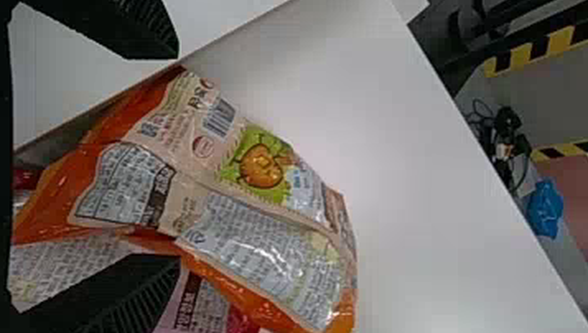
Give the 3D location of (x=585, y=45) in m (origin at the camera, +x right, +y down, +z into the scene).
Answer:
(1.425, -0.592, 1.646)

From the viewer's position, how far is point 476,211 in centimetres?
51.0

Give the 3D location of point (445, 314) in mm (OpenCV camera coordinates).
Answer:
(189, 184, 441)

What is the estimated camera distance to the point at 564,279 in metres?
2.159

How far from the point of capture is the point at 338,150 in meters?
0.388

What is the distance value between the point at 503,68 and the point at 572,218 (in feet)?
4.294

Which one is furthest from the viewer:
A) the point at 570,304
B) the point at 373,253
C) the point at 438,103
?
the point at 570,304

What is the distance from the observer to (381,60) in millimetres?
438

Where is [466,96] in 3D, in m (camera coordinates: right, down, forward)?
(0.943, -0.382, 1.889)

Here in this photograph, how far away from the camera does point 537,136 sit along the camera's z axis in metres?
2.027

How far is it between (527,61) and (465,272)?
1.875 meters

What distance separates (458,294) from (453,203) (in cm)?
11.8

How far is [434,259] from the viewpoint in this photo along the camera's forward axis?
1.454ft

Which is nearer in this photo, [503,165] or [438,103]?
[438,103]

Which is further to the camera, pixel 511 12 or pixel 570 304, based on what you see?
pixel 511 12

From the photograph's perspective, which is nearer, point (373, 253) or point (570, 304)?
point (373, 253)

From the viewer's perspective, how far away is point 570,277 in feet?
7.254

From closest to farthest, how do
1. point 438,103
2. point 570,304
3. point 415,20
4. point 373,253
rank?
point 373,253 → point 438,103 → point 570,304 → point 415,20

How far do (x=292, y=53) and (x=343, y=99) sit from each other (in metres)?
0.078

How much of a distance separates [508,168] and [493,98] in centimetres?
44.3

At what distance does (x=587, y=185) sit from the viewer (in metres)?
2.629

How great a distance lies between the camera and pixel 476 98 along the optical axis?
1.935 m

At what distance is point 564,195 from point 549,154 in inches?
23.25
